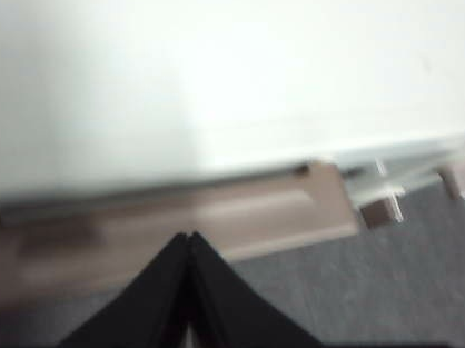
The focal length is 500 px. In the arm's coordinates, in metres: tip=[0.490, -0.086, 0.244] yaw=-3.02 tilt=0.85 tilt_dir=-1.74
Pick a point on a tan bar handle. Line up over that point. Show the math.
Tan bar handle: at (147, 240)
Spot straight below the gripper: (166, 285)
Gap right in the picture ≈ -0.004 m
Gap up in the picture ≈ 0.017 m
Picture right, in the arm's axes = (cos(yaw), sin(yaw)) = (cos(-3.02), sin(-3.02)) = (-0.993, -0.121)
Picture up, in the arm's axes = (-sin(yaw), cos(yaw)) = (0.121, -0.993)
Move = gap right · picture right + gap up · picture up = -0.004 · (-0.993, -0.121) + 0.017 · (0.121, -0.993) = (0.006, -0.016) m
Target = tip + move = (0.490, -0.086) + (0.006, -0.016) = (0.496, -0.102) m
Distance to move = √(0.006² + (-0.016)²) = 0.017 m
Lined up to begin with (within 0.02 m)? 0.017 < 0.02, so yes
